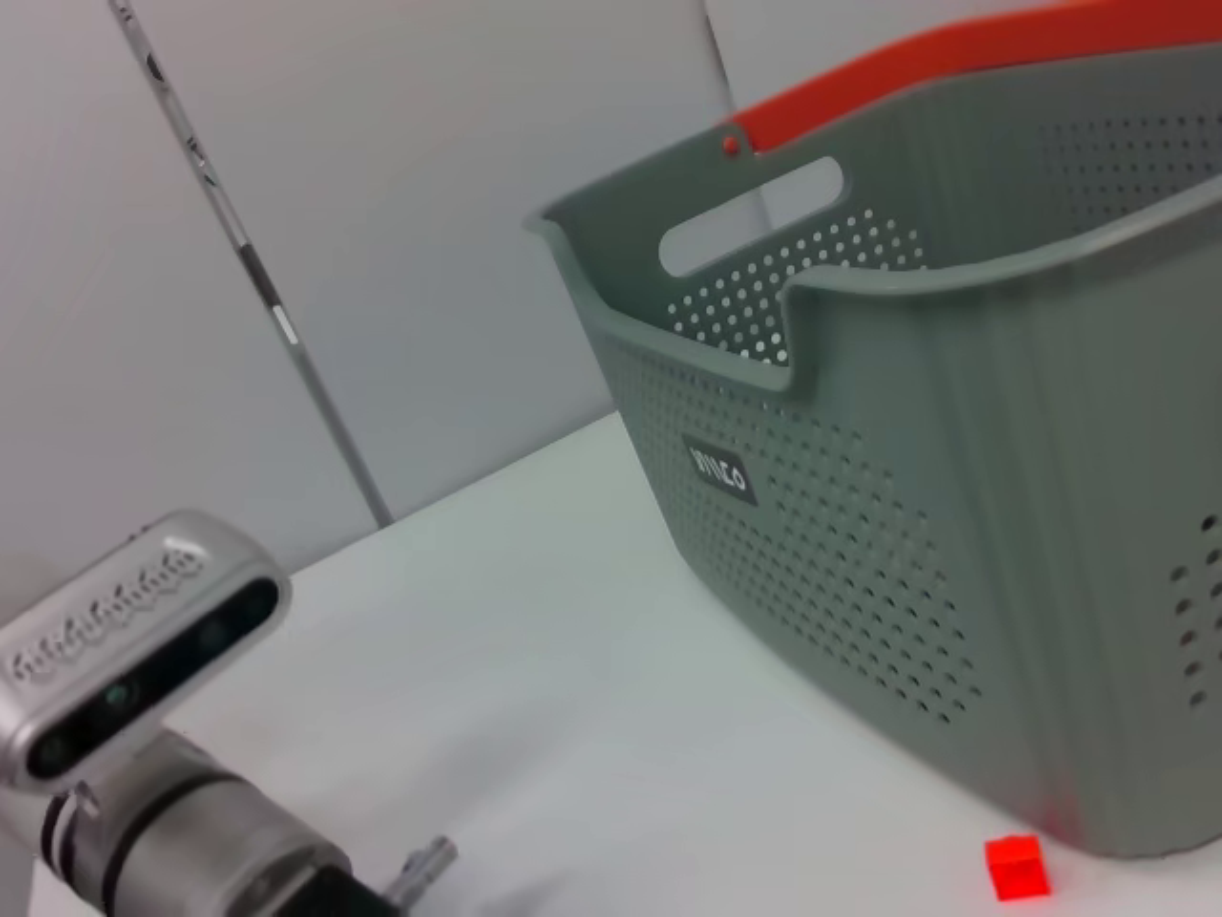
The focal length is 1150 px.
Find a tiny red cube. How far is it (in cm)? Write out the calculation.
Position in the image: (1020, 868)
Edges: (990, 875), (1043, 861)
Apparent size = √((1043 - 990)² + (875 - 861)²) = 55 px
Actual size ≈ 1.6 cm
Distance = focal length × actual size / apparent size = 1150 × 1.6 / 55 = 33.5 cm
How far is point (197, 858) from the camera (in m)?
0.346
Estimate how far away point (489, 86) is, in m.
0.790
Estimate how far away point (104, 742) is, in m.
0.345
